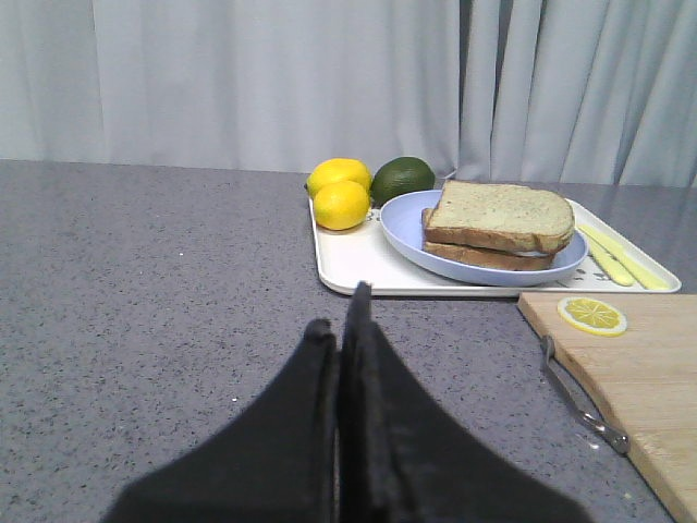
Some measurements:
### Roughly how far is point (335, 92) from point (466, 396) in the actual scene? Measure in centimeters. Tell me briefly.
distance from point (335, 92) to point (466, 396) is roughly 51.5 cm

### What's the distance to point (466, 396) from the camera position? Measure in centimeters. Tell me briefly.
Point (466, 396) has a depth from the camera of 39.2 cm.

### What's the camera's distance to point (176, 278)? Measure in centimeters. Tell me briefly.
Point (176, 278) is at a depth of 50.6 cm.

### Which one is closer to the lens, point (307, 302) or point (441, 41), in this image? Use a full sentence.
Of point (307, 302) and point (441, 41), the shallower in depth is point (307, 302).

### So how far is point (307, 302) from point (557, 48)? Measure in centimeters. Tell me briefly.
The Euclidean distance from point (307, 302) to point (557, 48) measures 55.7 cm.

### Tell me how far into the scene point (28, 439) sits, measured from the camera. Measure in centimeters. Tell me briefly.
By my estimate, point (28, 439) is 32.4 cm from the camera.

